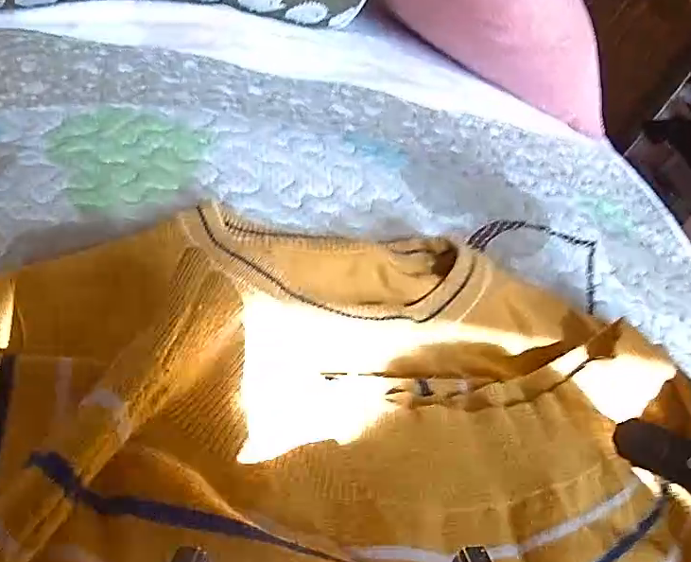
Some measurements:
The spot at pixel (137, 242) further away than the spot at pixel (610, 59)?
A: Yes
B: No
B
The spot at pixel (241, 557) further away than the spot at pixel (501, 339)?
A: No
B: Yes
A
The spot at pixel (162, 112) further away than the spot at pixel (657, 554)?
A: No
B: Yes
B
